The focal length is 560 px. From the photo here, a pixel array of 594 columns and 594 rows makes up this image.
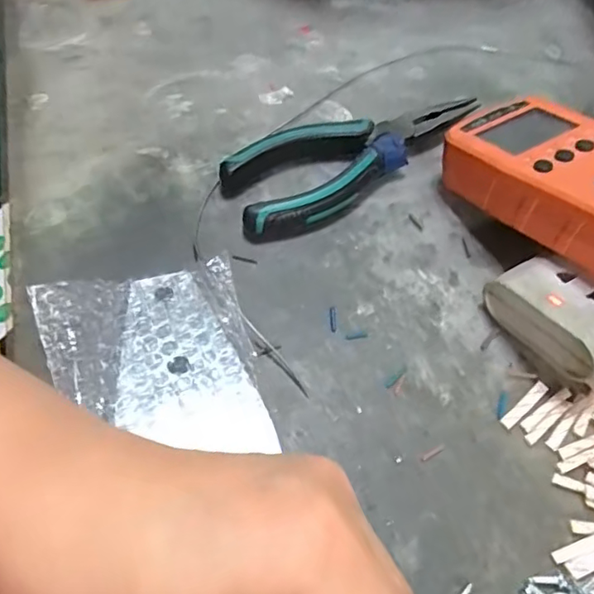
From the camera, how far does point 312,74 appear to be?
36.0 centimetres

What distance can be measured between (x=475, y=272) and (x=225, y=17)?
9.45 inches

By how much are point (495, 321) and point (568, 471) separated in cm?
7.5

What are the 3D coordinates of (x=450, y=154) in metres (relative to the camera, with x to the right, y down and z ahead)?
(0.081, -0.075, 0.297)

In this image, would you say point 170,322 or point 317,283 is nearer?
point 170,322

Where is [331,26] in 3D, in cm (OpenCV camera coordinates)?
(2.3, -18.3, 38.3)

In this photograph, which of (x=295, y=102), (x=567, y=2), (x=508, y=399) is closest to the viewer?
(x=508, y=399)

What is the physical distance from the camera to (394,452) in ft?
0.803

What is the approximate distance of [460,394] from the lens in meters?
0.261

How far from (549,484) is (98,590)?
19.6cm

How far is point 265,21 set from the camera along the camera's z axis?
1.259 feet

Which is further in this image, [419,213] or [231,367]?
[419,213]

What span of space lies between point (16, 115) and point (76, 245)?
101 millimetres

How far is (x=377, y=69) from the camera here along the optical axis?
364 millimetres

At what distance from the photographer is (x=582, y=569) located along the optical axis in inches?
8.85

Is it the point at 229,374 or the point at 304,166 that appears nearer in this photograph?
the point at 229,374

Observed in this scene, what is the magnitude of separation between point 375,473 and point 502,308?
100 mm

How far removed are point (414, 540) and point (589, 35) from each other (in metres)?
0.356

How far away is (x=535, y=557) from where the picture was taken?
228 millimetres

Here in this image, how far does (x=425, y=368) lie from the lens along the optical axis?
0.265 metres

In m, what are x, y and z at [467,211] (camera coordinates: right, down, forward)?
(0.096, -0.048, 0.318)

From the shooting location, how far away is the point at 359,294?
0.282 m

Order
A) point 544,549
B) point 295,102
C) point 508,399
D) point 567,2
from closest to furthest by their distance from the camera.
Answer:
point 544,549
point 508,399
point 295,102
point 567,2
